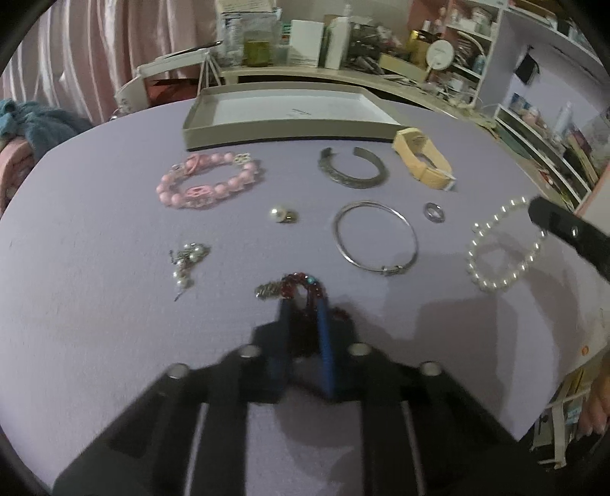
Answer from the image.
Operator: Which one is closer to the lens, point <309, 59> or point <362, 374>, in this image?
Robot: point <362, 374>
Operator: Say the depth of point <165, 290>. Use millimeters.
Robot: around 129 millimeters
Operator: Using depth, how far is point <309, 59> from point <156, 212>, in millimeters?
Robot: around 789 millimeters
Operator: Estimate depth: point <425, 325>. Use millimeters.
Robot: around 133 millimeters
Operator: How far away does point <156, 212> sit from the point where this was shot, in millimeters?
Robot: around 167 millimeters
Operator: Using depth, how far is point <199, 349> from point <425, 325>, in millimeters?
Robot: around 139 millimeters
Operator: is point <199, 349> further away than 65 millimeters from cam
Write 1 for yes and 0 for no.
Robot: 1
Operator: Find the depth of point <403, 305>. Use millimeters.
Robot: around 141 millimeters
